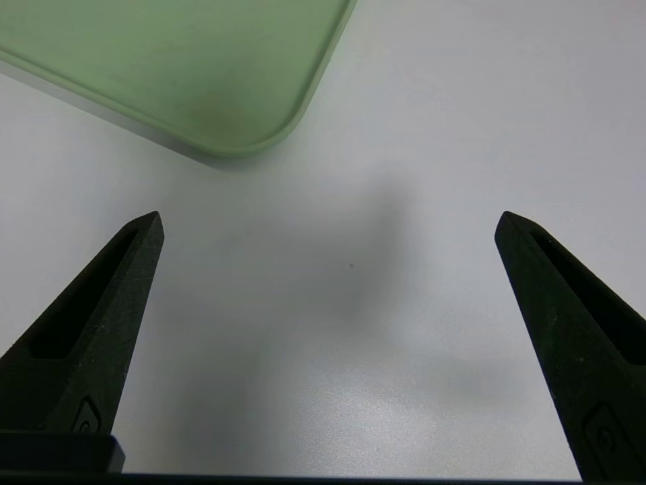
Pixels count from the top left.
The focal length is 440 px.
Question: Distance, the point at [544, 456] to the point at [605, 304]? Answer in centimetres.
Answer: My estimate is 14.8 cm.

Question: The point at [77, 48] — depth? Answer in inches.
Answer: About 7.7 in.

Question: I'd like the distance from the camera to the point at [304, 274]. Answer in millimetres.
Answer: About 196 mm.

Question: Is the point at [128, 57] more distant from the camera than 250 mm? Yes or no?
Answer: no

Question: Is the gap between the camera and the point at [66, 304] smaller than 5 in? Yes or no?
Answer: yes

